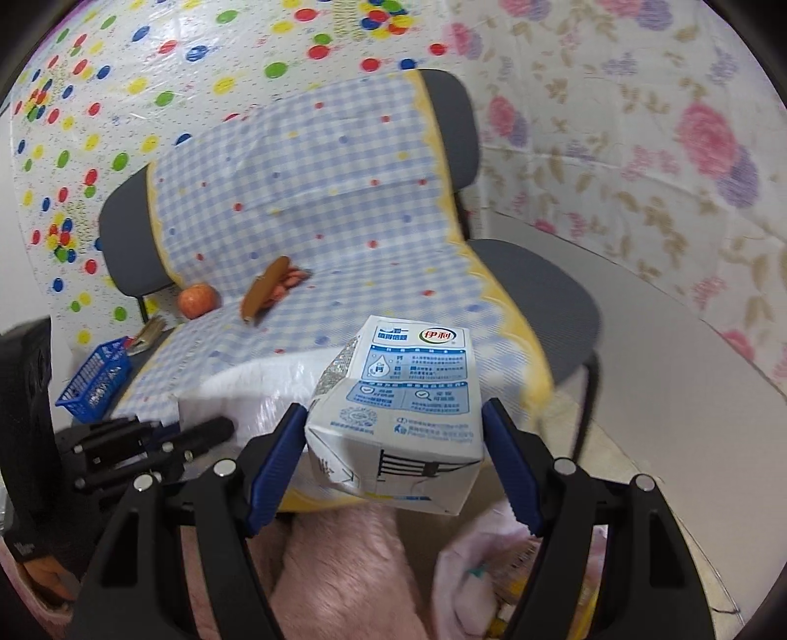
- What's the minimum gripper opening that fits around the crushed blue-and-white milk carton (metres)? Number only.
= 0.067
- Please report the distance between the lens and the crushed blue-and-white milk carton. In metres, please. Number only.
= 0.110
